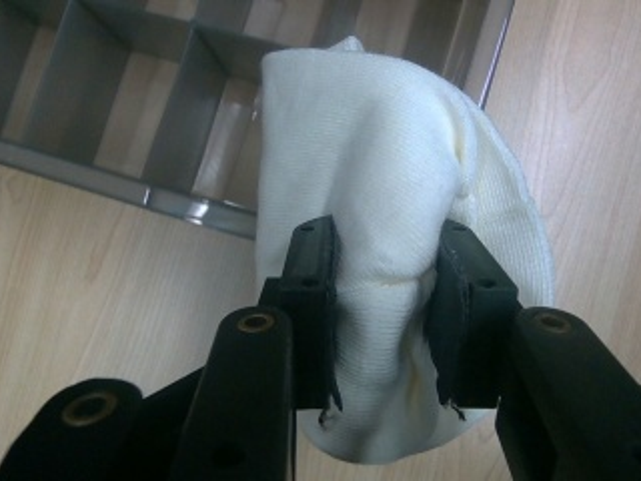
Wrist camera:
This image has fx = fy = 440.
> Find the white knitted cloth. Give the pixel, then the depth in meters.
(x=395, y=171), 0.088 m
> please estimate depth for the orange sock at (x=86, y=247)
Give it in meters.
not found
